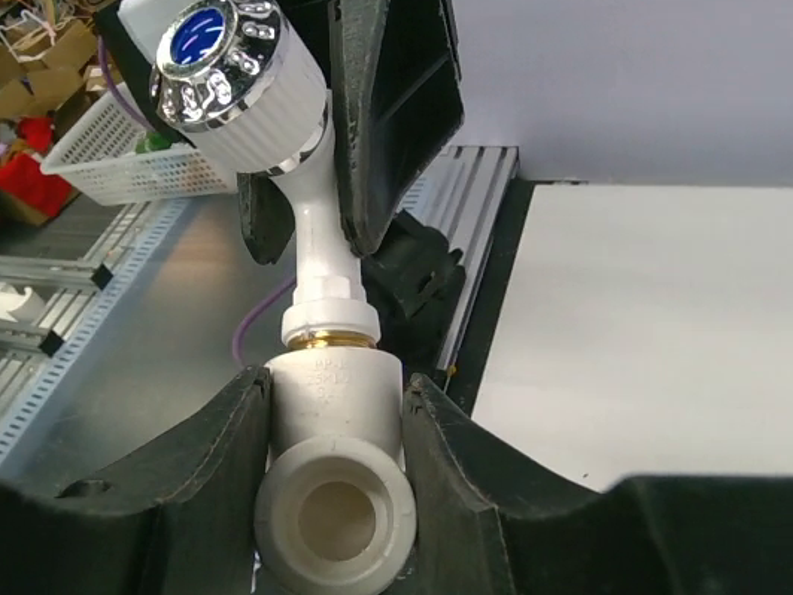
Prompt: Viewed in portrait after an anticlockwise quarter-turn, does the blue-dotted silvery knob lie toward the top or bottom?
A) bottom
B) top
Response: A) bottom

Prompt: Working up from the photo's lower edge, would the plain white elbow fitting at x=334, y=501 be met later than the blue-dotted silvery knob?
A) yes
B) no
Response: B) no

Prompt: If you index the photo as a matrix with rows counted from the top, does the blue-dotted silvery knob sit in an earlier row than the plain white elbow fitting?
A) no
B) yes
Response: B) yes

